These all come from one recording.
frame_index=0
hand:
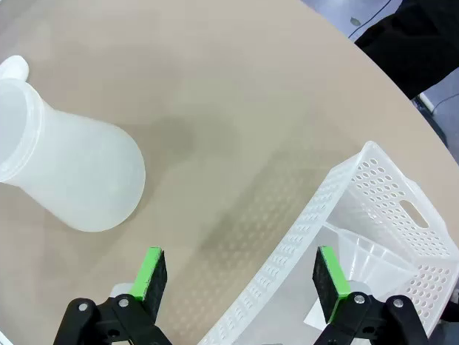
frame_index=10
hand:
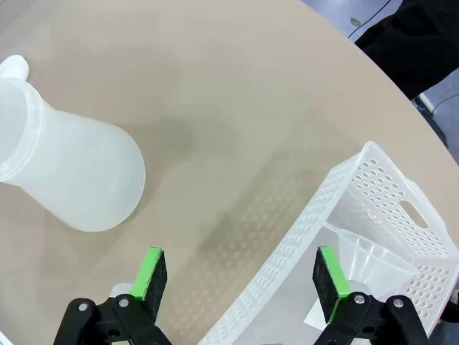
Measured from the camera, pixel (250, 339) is 9.7 inches away.
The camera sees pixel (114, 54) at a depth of 10.5 inches.
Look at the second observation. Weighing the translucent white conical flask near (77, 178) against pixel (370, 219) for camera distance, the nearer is the translucent white conical flask near (77, 178).
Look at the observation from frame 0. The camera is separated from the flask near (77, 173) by 5.3 inches.
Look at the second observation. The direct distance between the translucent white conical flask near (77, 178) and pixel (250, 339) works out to 9.2 inches.
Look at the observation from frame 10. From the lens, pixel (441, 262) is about 10.0 inches away.
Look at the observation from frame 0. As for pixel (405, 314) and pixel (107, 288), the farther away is pixel (107, 288).
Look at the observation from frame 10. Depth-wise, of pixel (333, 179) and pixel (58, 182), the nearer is pixel (58, 182).
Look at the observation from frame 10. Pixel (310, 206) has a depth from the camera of 10.2 inches.
